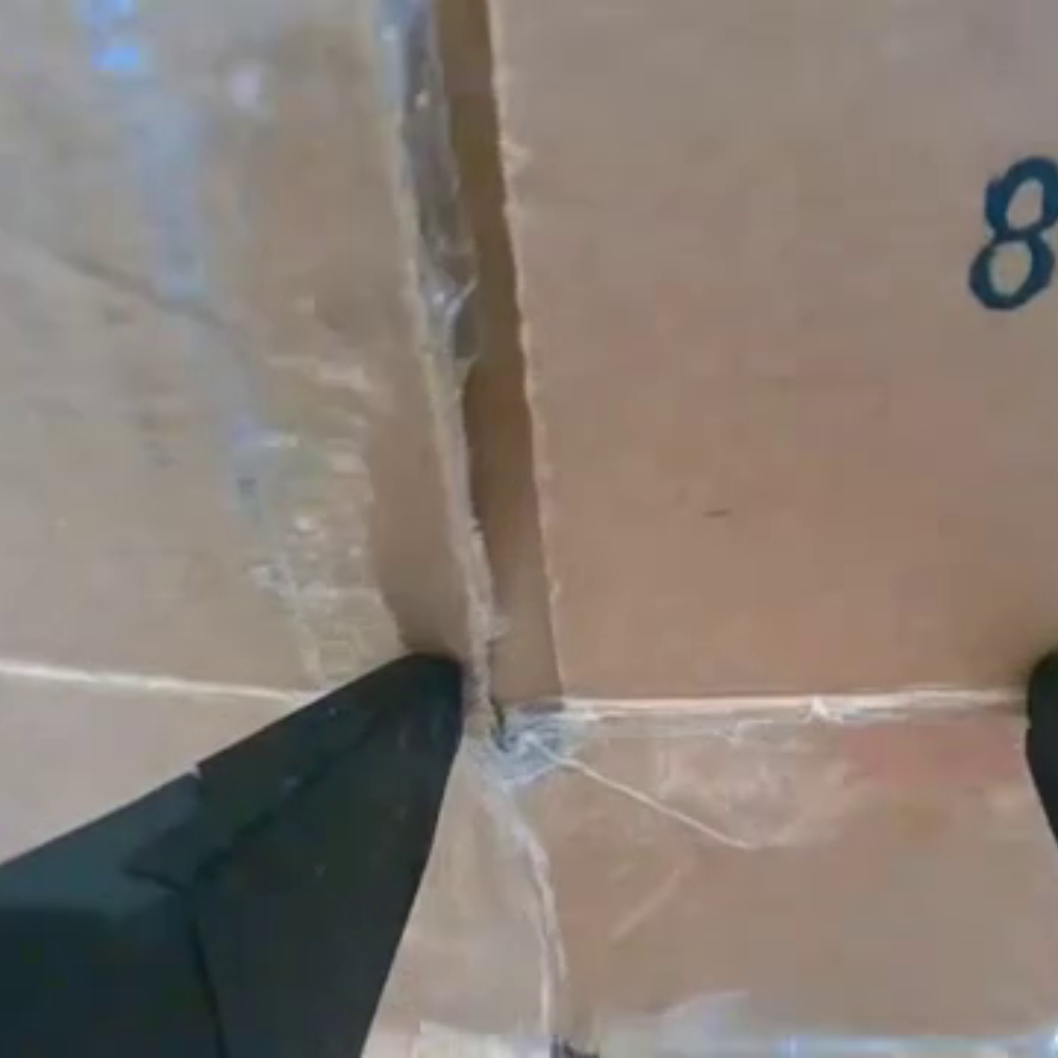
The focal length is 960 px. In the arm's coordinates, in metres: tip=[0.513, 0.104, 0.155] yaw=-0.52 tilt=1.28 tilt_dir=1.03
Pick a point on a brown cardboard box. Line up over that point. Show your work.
Brown cardboard box: pixel (894, 474)
Spot straight below the gripper: (744, 692)
Gap right in the image ≈ 0.011 m
Gap up in the image ≈ 0.001 m
Image right, in the arm's axes = (cos(yaw), sin(yaw)) = (cos(-0.52), sin(-0.52)) = (0.868, -0.497)
Image up, in the arm's axes = (-sin(yaw), cos(yaw)) = (0.497, 0.868)
Move = gap right × image right + gap up × image up = 0.011 × (0.868, -0.497) + 0.001 × (0.497, 0.868) = (0.010, -0.005) m
New position = tip + move = (0.513, 0.104) + (0.010, -0.005) = (0.523, 0.099) m
Length of the move = √(0.010² + (-0.005)²) = 0.011 m
Lined up before moving (within 0.02 m)? 0.011 < 0.02, so yes
